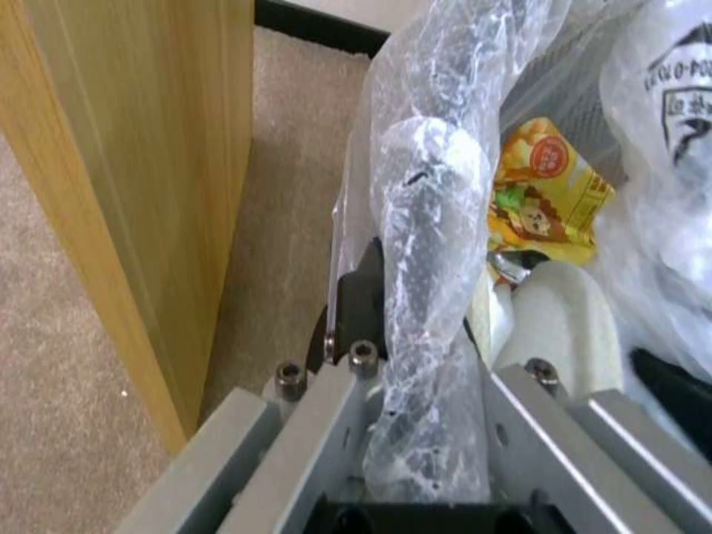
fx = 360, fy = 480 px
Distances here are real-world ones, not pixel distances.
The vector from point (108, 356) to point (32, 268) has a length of 159 millimeters.
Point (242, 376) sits 465 millimeters from the camera.
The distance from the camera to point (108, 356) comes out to 456 millimeters.
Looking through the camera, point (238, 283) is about 524 millimeters away.
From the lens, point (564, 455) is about 71 millimeters away.
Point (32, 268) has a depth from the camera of 491 millimeters.
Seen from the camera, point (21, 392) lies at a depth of 420 millimeters.
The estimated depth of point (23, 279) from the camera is 481 millimeters.
